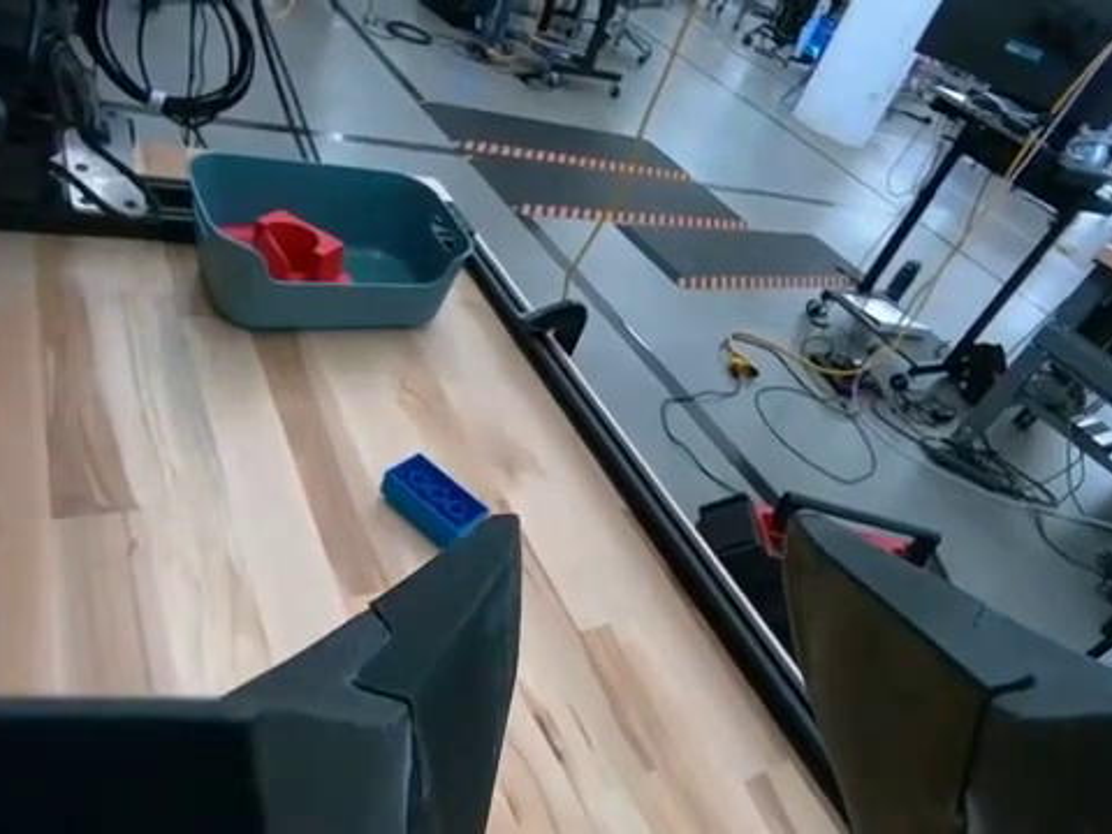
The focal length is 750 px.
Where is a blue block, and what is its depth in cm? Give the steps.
Pixel: (432, 496)
Opposite edges: (410, 525), (451, 475)
Apparent size = sqrt((451 - 410)**2 + (525 - 475)**2) = 65 px
True size ~ 4.4 cm
Depth = focal length * true size / apparent size = 750 * 4.4 / 65 = 50.8 cm
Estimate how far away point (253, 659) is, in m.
0.38
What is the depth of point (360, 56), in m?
4.15
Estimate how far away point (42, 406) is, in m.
0.45
